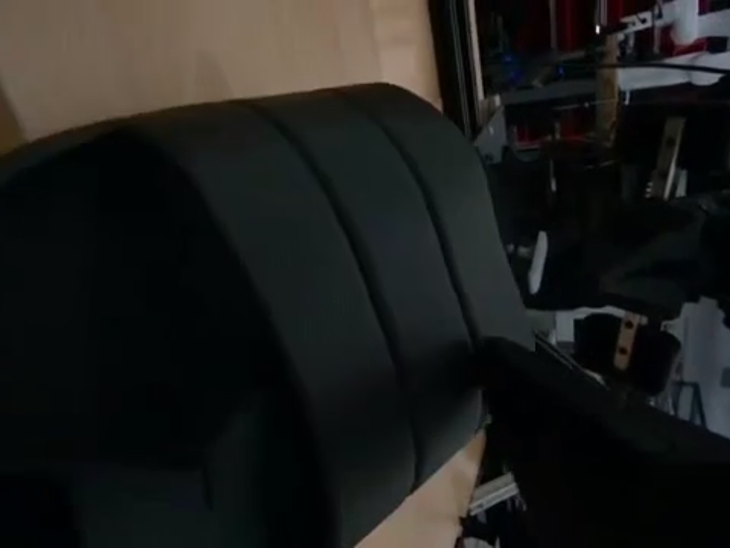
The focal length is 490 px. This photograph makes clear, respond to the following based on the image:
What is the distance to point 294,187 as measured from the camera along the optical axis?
8.7cm

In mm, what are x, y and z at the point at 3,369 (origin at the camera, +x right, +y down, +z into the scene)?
(-68, 18, 88)

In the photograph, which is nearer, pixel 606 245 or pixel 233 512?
pixel 233 512

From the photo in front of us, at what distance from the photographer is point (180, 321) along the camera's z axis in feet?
0.281

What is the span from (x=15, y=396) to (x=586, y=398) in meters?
0.100

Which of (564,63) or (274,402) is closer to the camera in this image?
(274,402)

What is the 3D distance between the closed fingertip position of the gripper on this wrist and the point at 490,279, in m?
0.030

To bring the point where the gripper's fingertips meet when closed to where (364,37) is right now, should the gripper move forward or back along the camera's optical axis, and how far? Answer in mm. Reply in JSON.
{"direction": "forward", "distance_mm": 137}

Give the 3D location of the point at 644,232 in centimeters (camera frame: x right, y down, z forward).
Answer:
(17.2, -2.6, 30.9)

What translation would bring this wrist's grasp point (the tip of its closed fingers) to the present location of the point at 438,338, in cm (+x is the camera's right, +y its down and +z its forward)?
(1.0, -0.7, -0.8)

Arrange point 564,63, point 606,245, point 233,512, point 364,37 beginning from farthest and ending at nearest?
point 564,63, point 606,245, point 364,37, point 233,512

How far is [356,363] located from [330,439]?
0.014m

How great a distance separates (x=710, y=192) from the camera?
0.333 metres

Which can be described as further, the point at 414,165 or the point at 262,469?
the point at 414,165

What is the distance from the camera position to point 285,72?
0.184m

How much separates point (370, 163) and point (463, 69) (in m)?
0.470

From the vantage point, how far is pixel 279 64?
0.180m

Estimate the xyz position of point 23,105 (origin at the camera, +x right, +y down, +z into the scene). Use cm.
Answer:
(-7.3, -3.6, 10.1)

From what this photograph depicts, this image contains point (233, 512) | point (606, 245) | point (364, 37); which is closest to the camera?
point (233, 512)

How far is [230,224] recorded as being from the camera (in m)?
0.078

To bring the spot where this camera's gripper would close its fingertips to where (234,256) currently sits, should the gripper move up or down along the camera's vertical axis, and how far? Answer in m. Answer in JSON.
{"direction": "up", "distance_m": 0.023}

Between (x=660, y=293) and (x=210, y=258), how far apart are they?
0.328 meters

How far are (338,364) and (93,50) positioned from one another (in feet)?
0.315

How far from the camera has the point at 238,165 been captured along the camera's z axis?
0.272 ft

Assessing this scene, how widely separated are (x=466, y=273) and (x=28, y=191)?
89 mm

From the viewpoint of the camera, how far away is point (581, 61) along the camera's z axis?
222.2 centimetres

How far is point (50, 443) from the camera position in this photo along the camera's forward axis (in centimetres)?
8.9
